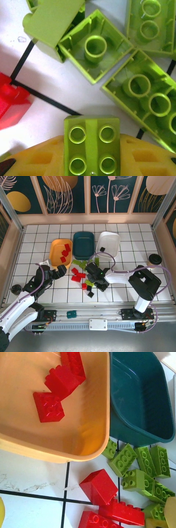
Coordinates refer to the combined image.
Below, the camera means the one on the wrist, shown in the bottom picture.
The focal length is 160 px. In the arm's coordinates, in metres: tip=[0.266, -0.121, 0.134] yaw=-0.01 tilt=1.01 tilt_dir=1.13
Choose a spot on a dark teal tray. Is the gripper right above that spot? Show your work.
Dark teal tray: pixel (139, 399)
Spot straight below the gripper: (24, 510)
Offset right in the picture ~ 0.239 m
Offset up in the picture ~ 0.258 m
Picture right, in the arm's axes = (cos(yaw), sin(yaw)) = (cos(-0.01), sin(-0.01)) = (1.000, -0.010)
Picture up, in the arm's axes = (-sin(yaw), cos(yaw)) = (0.010, 1.000)
Move = offset right * picture right + offset up * picture up = 0.239 * (1.000, -0.010) + 0.258 * (0.010, 1.000) = (0.242, 0.256) m
Goal = tip + move = (0.266, -0.121) + (0.242, 0.256) = (0.508, 0.135) m
Length of the move = sqrt(0.242**2 + 0.256**2) = 0.352 m
Lined up (within 0.02 m)? 0.352 >= 0.02, so no
